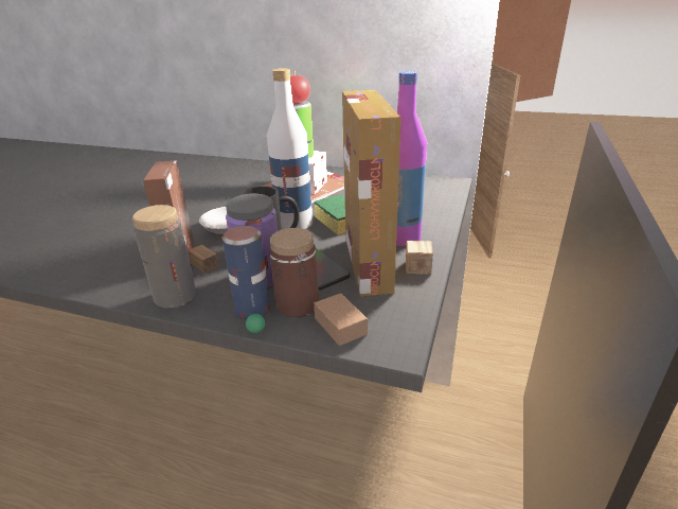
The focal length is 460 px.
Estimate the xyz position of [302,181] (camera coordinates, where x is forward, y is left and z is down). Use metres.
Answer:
(0.885, 0.071, -0.140)

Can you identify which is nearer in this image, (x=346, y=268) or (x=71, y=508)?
(x=346, y=268)

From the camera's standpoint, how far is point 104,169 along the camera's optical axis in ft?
4.255

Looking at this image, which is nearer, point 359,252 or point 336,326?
point 336,326

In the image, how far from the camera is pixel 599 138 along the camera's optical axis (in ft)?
2.990

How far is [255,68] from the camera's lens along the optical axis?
1.194 meters

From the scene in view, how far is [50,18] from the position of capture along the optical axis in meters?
1.323

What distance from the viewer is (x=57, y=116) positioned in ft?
4.899

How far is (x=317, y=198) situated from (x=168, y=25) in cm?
64.4

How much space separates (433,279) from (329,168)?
1.931ft

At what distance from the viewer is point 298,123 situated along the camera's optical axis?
0.844m

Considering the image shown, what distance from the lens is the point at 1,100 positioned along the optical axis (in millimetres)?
1539

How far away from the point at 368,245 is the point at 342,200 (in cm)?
29.7

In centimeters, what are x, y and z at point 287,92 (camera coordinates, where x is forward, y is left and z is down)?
(81.8, 9.2, -28.9)

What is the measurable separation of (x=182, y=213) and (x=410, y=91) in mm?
448

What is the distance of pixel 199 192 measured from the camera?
112.4 cm

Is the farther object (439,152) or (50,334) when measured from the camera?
(50,334)
